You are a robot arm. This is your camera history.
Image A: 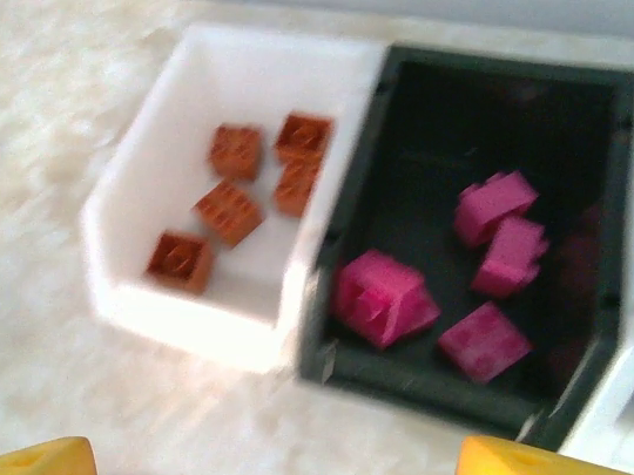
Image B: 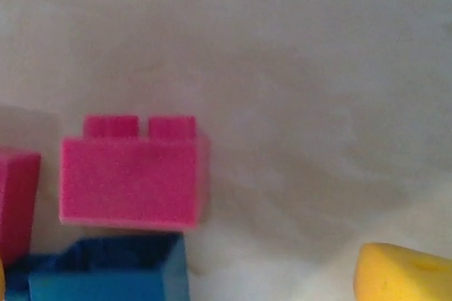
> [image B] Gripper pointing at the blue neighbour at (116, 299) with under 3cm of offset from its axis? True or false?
True.
